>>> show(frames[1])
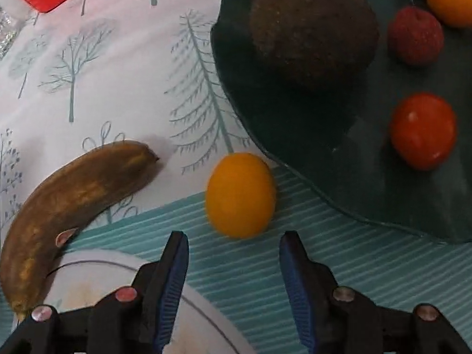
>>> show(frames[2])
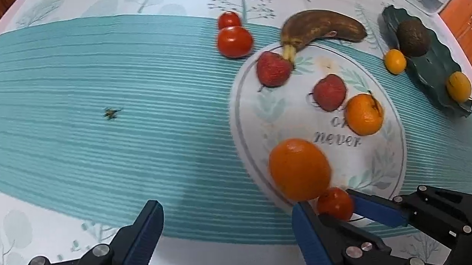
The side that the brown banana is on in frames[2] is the right.
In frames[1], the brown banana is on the left.
